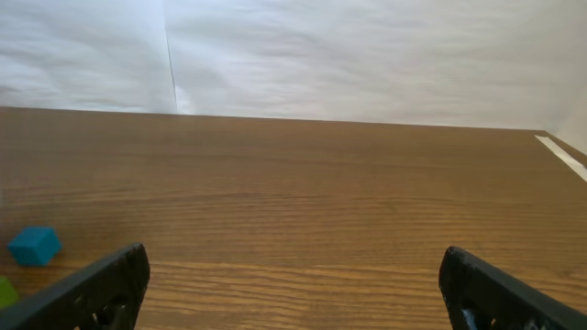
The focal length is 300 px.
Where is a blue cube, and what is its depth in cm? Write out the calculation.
Pixel: (34, 245)
Edges: (21, 232), (49, 260)
Span in the image = sqrt((49 - 21)^2 + (260 - 232)^2) = 40 px
True span: about 4.0 cm
Depth = focal length * true span / span in the image = 300 * 4.0 / 40 = 30.0 cm
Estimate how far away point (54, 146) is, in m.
0.498
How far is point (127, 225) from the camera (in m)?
0.352
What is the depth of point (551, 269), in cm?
33.0
